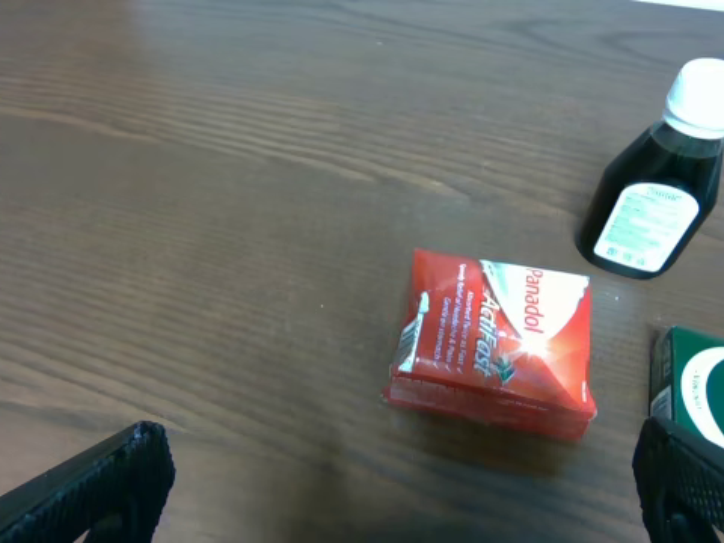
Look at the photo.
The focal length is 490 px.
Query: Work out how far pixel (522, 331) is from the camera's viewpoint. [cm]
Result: 20.6 cm
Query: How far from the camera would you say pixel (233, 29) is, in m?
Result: 0.456 m
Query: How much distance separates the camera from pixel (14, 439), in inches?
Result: 8.7 in
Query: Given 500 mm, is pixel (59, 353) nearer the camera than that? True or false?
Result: true
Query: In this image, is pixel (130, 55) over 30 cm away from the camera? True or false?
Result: true
